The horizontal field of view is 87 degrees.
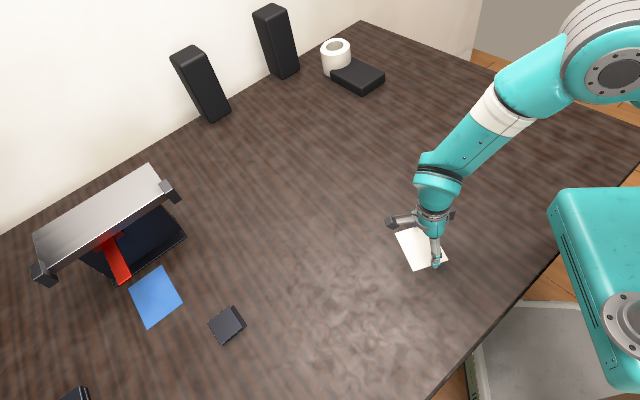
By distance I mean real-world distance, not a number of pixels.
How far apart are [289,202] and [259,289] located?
23.9 cm

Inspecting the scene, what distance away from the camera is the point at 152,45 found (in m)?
1.02

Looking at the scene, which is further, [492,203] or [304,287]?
[492,203]

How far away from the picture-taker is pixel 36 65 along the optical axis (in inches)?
34.54

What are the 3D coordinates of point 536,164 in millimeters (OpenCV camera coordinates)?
(529, -87, 821)

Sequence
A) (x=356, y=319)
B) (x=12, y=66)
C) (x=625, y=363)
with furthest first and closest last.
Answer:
(x=12, y=66)
(x=356, y=319)
(x=625, y=363)

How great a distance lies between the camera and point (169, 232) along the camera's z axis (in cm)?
85.4

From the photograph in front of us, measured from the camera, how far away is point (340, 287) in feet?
2.35

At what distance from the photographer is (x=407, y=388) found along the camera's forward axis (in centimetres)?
58.8

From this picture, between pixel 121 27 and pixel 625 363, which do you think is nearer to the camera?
pixel 625 363

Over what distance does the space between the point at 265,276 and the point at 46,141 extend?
79.6 cm

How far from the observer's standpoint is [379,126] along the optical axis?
0.99 meters

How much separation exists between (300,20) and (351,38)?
209mm

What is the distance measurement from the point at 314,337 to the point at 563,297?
47.06 inches

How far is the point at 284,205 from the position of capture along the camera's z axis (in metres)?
0.87

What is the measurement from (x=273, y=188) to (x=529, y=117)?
0.64 meters

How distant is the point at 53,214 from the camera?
0.99 meters

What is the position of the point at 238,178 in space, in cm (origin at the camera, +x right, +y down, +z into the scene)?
(-23.2, -6.1, 95.6)

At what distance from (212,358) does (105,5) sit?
0.94 metres

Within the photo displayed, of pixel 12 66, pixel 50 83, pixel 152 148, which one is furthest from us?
pixel 152 148

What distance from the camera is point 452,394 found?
1207 millimetres

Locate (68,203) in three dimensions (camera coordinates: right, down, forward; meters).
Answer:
(-0.755, 0.011, 1.009)

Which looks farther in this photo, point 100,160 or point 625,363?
point 100,160
